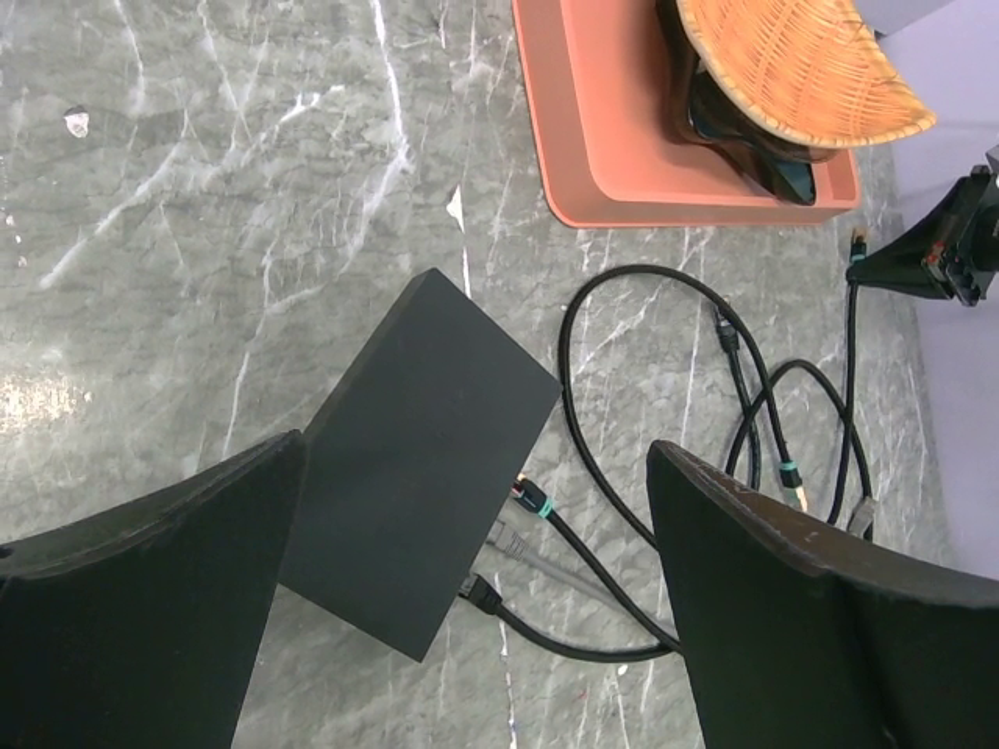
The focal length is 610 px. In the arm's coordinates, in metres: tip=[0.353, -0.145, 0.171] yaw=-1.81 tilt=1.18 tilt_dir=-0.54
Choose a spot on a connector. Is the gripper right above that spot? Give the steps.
Connector: pixel (476, 592)
Where the gripper would land: (287, 472)
Gap right in the picture: about 0.095 m
Gap up in the picture: about -0.056 m
Picture right, in the arm's axes = (cos(yaw), sin(yaw)) = (cos(-1.81), sin(-1.81)) = (-0.237, -0.972)
Picture up, in the arm's axes = (-sin(yaw), cos(yaw)) = (0.972, -0.237)
Move = gap right * picture right + gap up * picture up = 0.095 * (-0.237, -0.972) + (-0.056) * (0.972, -0.237) = (-0.077, -0.079) m
Target = tip + move = (0.353, -0.145) + (-0.077, -0.079) = (0.276, -0.224) m
Distance to move = sqrt((-0.077)^2 + (-0.079)^2) = 0.110 m
Lined up (within 0.02 m)? 0.110 >= 0.02, so no
